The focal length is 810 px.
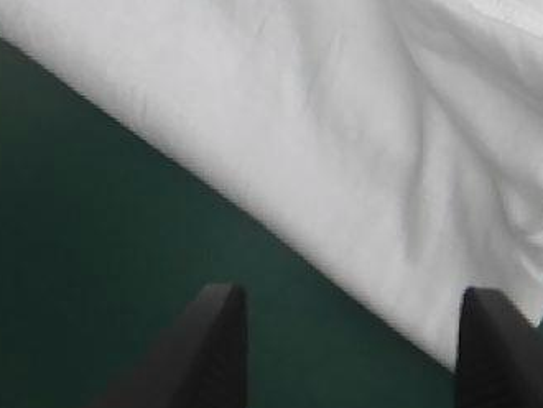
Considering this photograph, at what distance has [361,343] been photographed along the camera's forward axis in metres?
0.241

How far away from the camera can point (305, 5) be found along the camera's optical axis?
0.777 ft

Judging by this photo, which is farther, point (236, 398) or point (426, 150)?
point (426, 150)

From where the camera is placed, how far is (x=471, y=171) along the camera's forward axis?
0.227 metres

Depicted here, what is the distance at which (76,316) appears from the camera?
0.257 meters

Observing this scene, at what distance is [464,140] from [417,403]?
0.077 m

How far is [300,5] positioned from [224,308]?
0.481 ft

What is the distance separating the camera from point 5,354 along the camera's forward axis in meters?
0.262

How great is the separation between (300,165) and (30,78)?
9.0 cm

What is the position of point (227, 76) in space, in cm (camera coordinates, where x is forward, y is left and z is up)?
(24.2, 1.3, 3.8)

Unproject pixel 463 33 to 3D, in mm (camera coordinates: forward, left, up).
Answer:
(226, -55, 49)

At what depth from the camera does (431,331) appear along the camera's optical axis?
0.231 meters

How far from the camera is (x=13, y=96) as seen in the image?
25.9 cm

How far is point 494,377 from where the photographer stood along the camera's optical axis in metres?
0.098

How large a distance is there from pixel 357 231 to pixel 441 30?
63mm

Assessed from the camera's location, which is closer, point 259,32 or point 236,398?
point 236,398

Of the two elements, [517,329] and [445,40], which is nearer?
[517,329]

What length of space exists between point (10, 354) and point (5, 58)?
0.091m

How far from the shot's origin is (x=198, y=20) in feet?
0.795

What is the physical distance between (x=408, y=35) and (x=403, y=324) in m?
0.083

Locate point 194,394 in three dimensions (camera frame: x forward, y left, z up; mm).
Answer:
(92, 8, -21)
